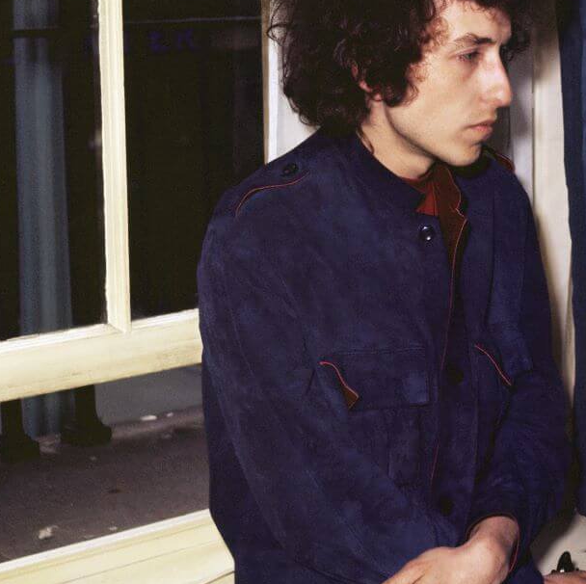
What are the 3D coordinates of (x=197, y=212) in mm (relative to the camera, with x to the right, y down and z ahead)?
(-718, -602, 9513)

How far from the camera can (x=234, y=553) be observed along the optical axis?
1.41 meters

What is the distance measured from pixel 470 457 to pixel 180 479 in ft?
8.06

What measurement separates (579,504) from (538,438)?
386 mm

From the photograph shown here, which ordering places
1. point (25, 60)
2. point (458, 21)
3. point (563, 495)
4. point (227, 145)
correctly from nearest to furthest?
point (458, 21)
point (563, 495)
point (25, 60)
point (227, 145)

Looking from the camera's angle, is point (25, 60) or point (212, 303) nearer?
point (212, 303)

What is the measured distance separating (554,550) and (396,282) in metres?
0.63

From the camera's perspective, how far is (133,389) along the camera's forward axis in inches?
202

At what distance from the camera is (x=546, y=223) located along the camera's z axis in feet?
5.68

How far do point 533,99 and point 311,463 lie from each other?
2.26 ft

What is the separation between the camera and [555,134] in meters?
1.72

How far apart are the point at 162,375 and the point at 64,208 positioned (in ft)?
6.21

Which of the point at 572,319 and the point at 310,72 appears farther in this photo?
the point at 572,319

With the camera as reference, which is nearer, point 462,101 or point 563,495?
point 462,101

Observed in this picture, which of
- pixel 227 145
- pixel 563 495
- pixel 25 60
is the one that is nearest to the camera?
pixel 563 495

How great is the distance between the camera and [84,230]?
213 inches

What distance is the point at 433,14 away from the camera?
126 centimetres

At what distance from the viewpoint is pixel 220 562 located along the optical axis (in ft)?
5.53

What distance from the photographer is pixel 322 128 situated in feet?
4.53

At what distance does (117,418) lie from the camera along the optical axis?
14.8 ft

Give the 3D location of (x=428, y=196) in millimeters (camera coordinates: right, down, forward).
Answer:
(151, -107, 1390)

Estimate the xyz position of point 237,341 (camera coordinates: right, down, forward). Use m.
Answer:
(-0.05, 0.05, 1.28)

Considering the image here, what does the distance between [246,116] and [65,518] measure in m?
5.72
